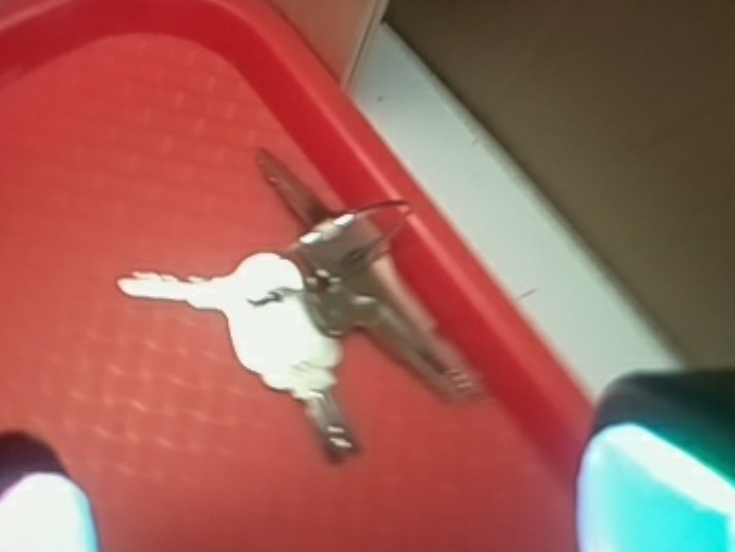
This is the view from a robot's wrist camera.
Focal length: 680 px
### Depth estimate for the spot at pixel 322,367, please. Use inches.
Close to 7.7 inches.

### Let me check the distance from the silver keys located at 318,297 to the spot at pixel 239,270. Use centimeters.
Estimated: 2.4 centimeters.

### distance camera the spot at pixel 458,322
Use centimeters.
20.3 centimeters.

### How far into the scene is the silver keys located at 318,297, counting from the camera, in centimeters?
Roughly 20.0 centimeters.

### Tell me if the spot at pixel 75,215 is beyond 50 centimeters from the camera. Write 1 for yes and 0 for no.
0

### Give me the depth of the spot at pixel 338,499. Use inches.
Depth: 7.4 inches.

